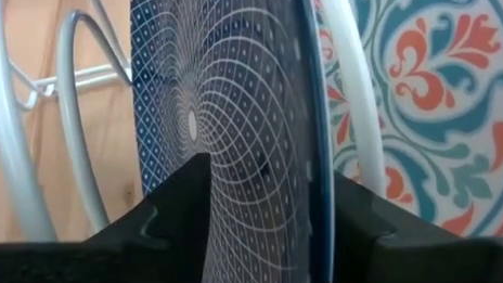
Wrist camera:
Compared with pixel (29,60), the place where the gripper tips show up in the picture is lower.
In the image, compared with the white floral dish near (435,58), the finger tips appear lower.
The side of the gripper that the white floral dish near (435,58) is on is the right.
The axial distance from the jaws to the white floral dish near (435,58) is 1.3 cm.
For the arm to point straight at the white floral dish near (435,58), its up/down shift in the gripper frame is 3.2 cm up.
